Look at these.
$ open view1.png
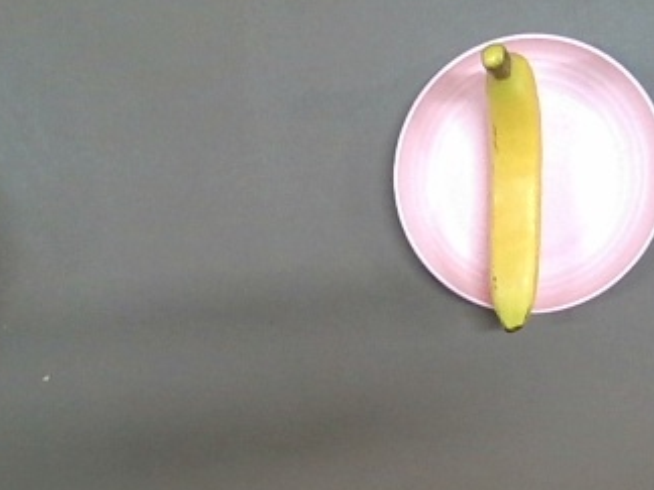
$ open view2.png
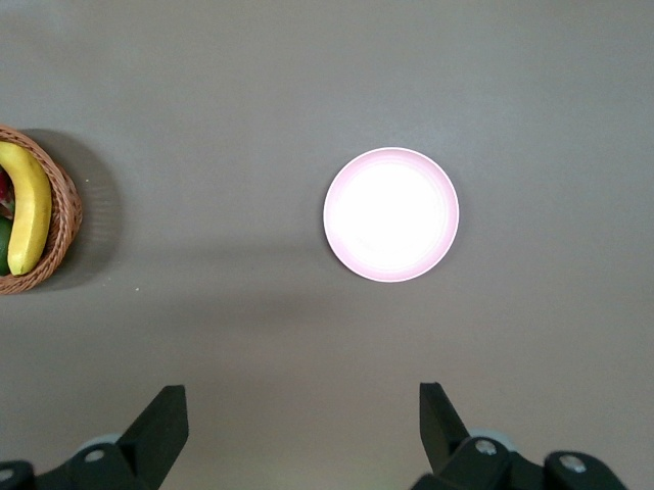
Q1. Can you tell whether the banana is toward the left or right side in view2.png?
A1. left

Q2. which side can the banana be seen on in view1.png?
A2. right

